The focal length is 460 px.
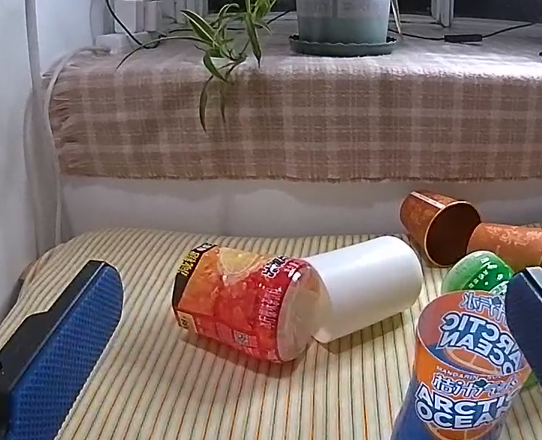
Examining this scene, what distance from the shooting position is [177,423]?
302 mm

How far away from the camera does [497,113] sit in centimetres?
46.8

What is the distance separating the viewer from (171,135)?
0.511 meters

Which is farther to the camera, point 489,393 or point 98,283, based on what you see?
point 489,393

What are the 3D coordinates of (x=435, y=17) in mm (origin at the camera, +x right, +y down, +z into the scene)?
(435, -529, 1085)

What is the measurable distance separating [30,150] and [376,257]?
1.364 ft

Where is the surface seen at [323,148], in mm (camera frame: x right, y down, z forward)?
(58, -79, 505)

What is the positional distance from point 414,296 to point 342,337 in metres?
0.070

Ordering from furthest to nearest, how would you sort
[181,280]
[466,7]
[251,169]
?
[466,7] > [251,169] > [181,280]

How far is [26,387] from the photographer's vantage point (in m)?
0.072

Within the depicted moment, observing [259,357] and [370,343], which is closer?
[259,357]

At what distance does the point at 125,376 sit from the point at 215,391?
0.074 m

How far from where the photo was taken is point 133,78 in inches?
19.16

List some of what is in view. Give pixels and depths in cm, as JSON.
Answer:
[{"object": "Arctic Ocean cup", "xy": [459, 394], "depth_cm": 19.4}, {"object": "red-and-orange printed cup", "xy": [245, 308], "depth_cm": 32.5}]

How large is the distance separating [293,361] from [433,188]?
0.908 ft

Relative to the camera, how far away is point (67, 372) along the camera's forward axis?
0.086 m

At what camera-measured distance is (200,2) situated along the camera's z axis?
109.5 centimetres

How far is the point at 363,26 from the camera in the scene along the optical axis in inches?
20.94
